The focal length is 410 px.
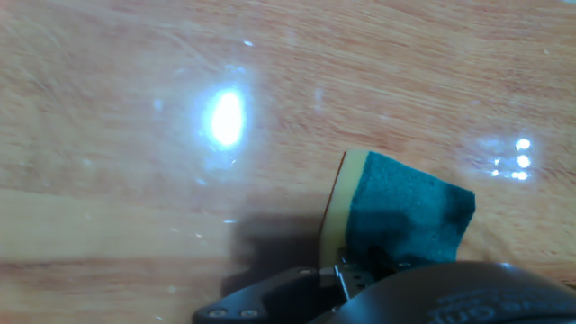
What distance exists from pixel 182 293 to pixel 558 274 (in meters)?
0.236

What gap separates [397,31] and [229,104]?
0.112 metres

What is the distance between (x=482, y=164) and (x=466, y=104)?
39mm

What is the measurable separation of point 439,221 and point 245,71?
0.139 metres

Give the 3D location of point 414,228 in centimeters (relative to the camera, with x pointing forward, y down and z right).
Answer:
(22.2, 3.5, 6.6)

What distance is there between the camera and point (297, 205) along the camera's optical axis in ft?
0.785

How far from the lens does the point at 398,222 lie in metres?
0.220

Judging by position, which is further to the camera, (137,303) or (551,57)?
(551,57)

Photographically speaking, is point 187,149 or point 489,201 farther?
point 489,201

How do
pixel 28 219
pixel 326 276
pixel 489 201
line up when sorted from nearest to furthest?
pixel 326 276, pixel 28 219, pixel 489 201

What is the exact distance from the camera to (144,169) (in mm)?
227

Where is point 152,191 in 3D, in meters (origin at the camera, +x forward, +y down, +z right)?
(0.228, 0.015, -0.079)

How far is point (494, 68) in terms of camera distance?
0.258m

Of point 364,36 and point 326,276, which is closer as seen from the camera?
point 326,276

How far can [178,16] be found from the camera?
0.230 metres

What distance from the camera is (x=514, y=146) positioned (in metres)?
0.260

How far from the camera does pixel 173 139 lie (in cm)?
22.9

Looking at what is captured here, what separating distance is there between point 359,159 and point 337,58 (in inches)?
2.46

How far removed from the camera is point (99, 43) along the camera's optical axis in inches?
8.83

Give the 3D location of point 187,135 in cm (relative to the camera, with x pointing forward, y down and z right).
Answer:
(23.0, -1.6, -6.0)

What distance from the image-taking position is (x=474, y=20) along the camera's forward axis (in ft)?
0.840

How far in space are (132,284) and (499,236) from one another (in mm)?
222

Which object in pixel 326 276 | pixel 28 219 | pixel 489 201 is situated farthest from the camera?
pixel 489 201
